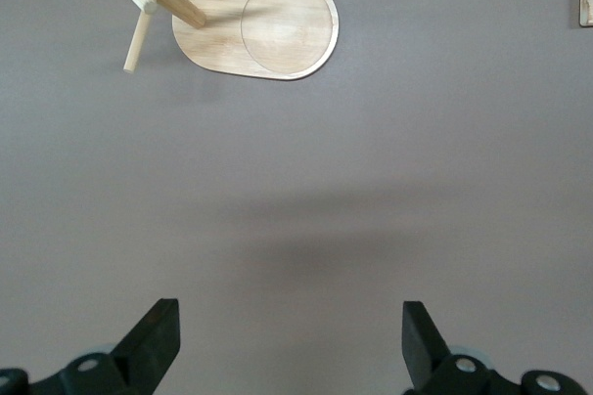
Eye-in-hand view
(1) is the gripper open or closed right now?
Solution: open
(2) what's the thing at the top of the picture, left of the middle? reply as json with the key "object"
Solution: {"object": "light wooden base with rounded ends, a round recess and wooden pegs"}
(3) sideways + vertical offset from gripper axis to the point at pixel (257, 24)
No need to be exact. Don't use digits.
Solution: left sixty-seven millimetres, up two hundred fifteen millimetres
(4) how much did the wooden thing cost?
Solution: can't tell what it cost from the photo.
